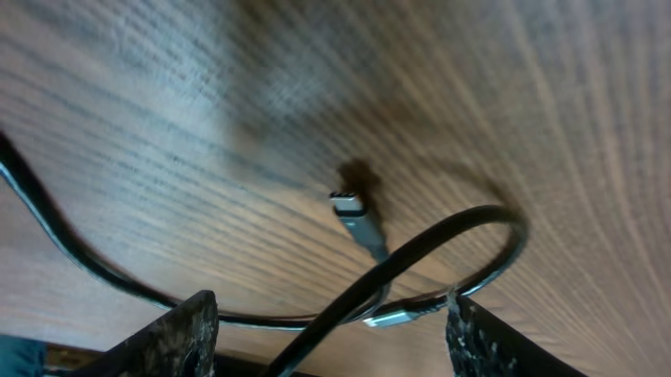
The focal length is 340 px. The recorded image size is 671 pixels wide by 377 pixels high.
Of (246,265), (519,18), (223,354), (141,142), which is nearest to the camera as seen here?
(519,18)

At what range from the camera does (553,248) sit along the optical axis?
0.433ft

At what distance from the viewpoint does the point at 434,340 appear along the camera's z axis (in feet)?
0.75

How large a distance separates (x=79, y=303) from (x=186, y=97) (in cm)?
17.7

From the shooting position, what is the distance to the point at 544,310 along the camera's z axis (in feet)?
0.60

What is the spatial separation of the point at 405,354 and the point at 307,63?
0.25 meters

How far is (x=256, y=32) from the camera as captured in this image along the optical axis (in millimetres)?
67

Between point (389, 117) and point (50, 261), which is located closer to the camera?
point (389, 117)

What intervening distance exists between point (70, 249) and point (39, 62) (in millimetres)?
86

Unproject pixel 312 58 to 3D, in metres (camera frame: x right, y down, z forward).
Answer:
(-0.005, -0.027, 0.071)

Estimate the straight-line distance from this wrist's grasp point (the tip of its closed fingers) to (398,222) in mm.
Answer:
39

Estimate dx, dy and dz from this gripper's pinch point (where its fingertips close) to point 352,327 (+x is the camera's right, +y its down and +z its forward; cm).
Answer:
(1.1, 5.0, 11.1)

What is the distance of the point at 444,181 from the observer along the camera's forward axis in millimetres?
101

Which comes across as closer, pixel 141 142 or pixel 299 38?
pixel 299 38

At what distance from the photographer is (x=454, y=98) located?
0.257ft

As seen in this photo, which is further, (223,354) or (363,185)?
(223,354)

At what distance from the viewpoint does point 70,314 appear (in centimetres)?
20.6

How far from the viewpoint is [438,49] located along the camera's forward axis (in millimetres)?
69

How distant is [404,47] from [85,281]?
7.19 inches

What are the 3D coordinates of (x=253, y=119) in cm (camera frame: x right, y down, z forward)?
(-2.1, -1.7, 8.4)

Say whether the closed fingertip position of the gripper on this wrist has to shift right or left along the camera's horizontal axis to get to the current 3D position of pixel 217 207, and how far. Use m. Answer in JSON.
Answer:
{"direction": "left", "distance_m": 0.039}

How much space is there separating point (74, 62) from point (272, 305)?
0.463ft

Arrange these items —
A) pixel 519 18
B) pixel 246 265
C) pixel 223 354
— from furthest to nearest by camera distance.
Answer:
pixel 223 354 → pixel 246 265 → pixel 519 18

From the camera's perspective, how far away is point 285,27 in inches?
2.60

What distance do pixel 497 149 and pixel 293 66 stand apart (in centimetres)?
5.7

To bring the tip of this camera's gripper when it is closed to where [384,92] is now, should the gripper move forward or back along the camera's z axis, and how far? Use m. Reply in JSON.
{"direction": "back", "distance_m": 0.018}

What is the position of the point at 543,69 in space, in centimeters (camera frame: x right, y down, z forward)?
(4.5, -2.6, 7.2)
